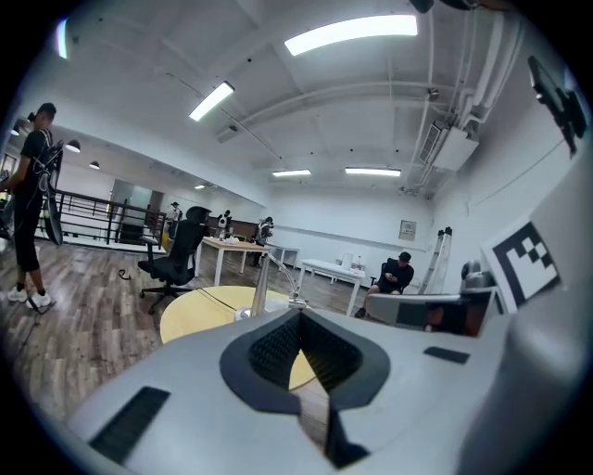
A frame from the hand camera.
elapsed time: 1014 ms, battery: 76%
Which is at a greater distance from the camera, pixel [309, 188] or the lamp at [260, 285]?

pixel [309, 188]

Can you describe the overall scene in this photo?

A fisheye view shows a large white-walled room with a wood-look floor, bright ceiling lights and exposed pipes. There are tables, a black office chair and a ladder, with one person standing on the left and another sitting toward the back right. The grey body of a device with a dark gripper opening fills the foreground.

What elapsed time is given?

The elapsed time is 1014 ms.

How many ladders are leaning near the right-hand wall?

One.

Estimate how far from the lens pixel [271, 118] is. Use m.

2.41

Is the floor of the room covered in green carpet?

No, it looks like wood.

